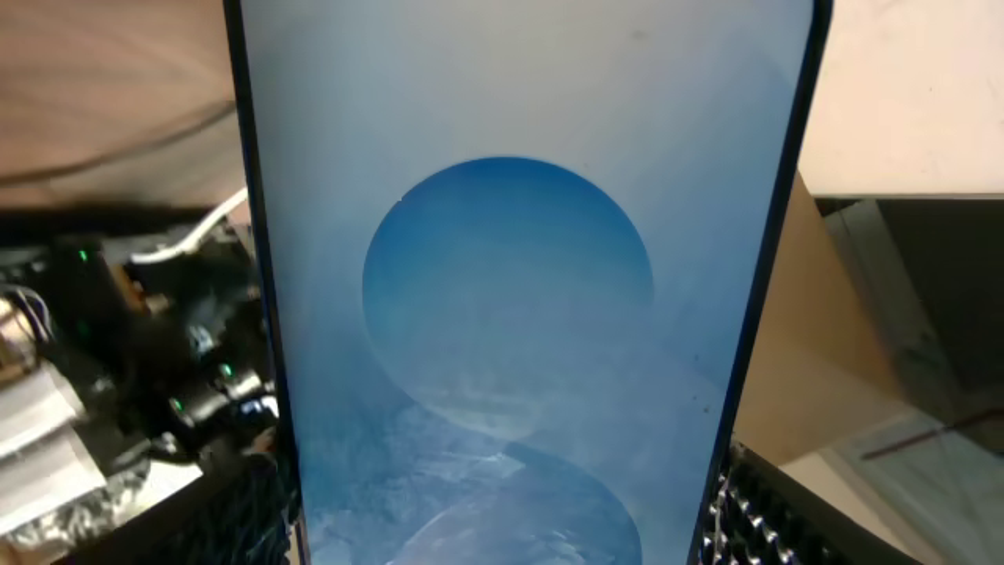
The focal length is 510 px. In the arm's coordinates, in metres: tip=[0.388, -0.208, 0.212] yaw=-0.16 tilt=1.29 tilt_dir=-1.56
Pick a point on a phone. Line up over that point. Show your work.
Phone: pixel (521, 156)
Where the gripper would land: (501, 463)
Offset right in the picture: about 0.029 m
Offset up in the picture: about 0.015 m
Picture right, in the arm's axes = (cos(yaw), sin(yaw)) = (cos(-0.16), sin(-0.16)) = (0.987, -0.159)
Picture up, in the arm's axes = (-sin(yaw), cos(yaw)) = (0.159, 0.987)
Move = offset right * picture right + offset up * picture up = 0.029 * (0.987, -0.159) + 0.015 * (0.159, 0.987) = (0.031, 0.010) m
New position = tip + move = (0.388, -0.208) + (0.031, 0.010) = (0.419, -0.198) m
Length of the move = sqrt(0.031^2 + 0.010^2) = 0.033 m
Lined up before moving (within 0.02 m)? 0.033 >= 0.02, so no
